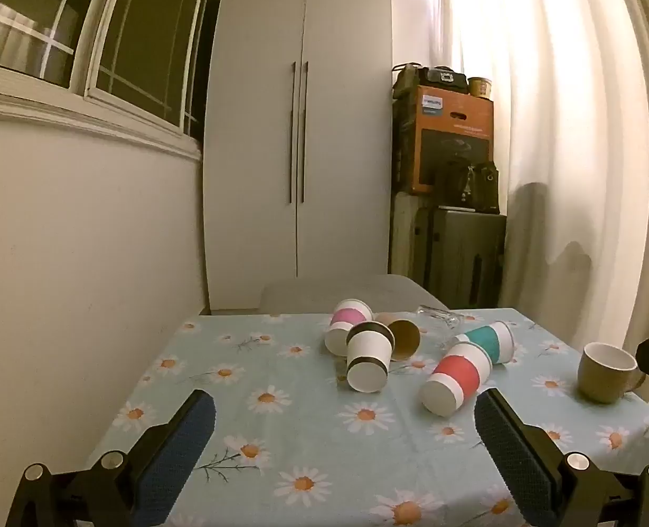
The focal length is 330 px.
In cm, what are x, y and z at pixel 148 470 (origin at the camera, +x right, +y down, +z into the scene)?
(-4.5, 4.8, 5.9)

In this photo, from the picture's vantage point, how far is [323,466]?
0.283 m

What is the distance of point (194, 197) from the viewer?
1607 millimetres

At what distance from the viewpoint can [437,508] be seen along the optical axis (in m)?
0.220

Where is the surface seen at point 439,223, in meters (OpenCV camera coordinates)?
(0.476, -0.174, 1.306)

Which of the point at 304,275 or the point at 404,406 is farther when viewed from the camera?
the point at 304,275

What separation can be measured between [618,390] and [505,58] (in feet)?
5.061

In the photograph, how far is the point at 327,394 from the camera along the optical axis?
41.2 cm

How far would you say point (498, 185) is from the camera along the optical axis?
135.9cm

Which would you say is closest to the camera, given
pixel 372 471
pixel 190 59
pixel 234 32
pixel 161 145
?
pixel 372 471

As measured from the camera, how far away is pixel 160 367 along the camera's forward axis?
46.1cm

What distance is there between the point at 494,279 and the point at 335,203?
889mm

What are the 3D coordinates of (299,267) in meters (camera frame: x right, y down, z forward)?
(-0.137, 0.022, 1.771)

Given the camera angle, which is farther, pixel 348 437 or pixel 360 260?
pixel 360 260

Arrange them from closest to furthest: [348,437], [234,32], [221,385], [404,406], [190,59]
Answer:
[348,437], [404,406], [221,385], [190,59], [234,32]

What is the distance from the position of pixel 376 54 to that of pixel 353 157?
2.135 ft

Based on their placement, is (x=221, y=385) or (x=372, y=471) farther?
(x=221, y=385)

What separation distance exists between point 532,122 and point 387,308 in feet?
3.341

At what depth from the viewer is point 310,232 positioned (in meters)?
1.736

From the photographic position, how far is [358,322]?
52.8 centimetres

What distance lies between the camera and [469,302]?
1325 millimetres

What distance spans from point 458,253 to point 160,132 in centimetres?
130.2

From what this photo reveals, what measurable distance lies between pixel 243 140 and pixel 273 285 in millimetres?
947
